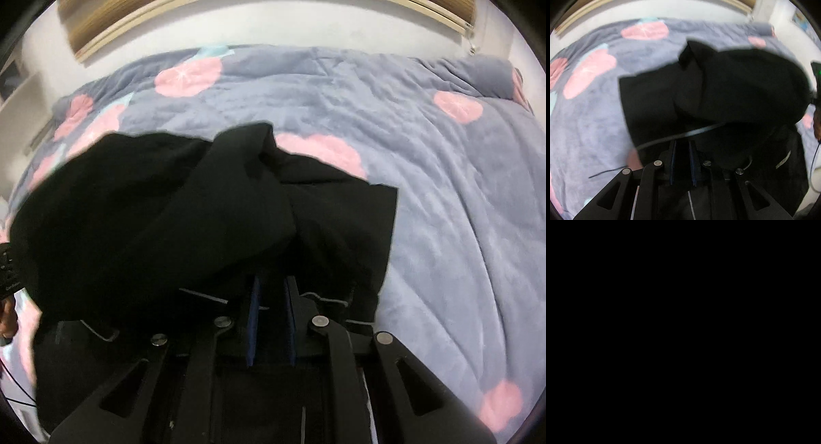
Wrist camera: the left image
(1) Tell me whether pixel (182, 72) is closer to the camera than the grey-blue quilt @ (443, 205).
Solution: No.
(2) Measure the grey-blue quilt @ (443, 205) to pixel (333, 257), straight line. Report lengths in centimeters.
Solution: The distance is about 21.2 cm.
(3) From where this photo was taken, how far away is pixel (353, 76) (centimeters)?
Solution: I'd estimate 35.8 cm.
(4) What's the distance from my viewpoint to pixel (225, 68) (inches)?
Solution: Roughly 15.6 in from the viewpoint.
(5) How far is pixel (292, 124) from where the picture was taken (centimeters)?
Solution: The camera is 30.6 cm from pixel (292, 124).
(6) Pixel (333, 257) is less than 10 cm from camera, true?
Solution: No.
